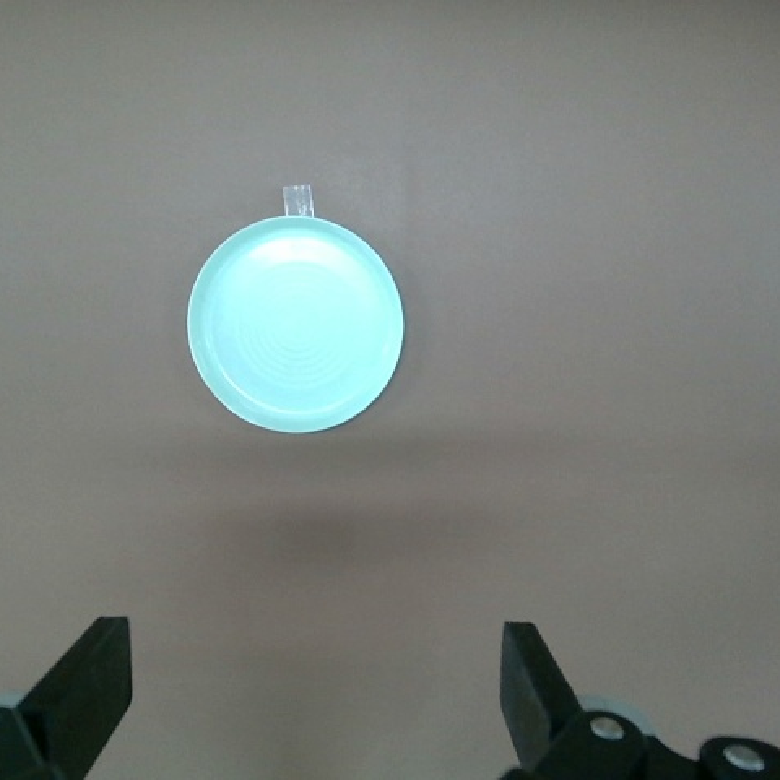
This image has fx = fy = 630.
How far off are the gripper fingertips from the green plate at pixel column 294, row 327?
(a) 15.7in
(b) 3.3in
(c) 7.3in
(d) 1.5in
a
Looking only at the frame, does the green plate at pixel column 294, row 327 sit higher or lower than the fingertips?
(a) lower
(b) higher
b
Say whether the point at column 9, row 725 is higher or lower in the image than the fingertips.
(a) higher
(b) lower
b
